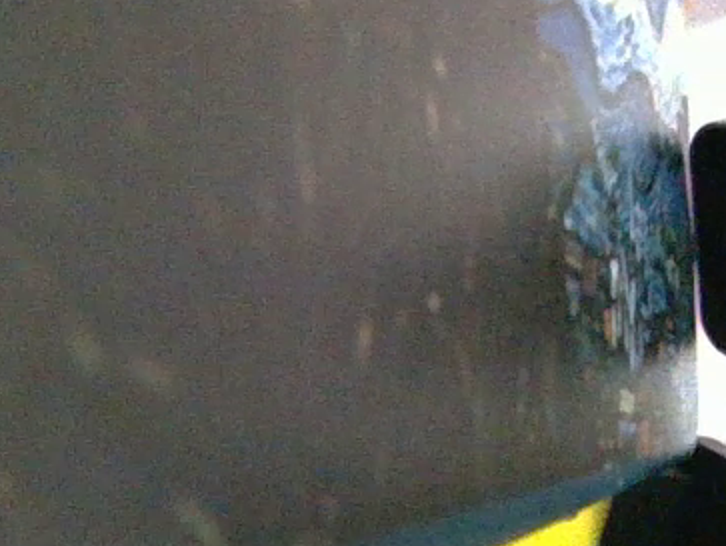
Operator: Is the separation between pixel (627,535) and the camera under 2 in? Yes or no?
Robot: No.
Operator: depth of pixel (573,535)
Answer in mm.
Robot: 137 mm.
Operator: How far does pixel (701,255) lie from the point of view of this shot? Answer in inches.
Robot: 5.7 in.
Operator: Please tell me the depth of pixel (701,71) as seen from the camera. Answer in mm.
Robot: 577 mm.
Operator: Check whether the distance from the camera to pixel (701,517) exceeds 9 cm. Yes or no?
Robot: Yes.
